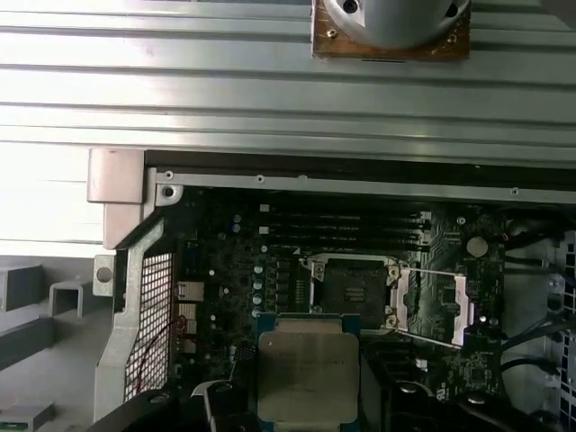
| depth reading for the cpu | 15 cm |
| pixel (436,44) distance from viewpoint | 35 cm |
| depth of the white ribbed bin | can't see any white ribbed bin |
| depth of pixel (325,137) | 37 cm |
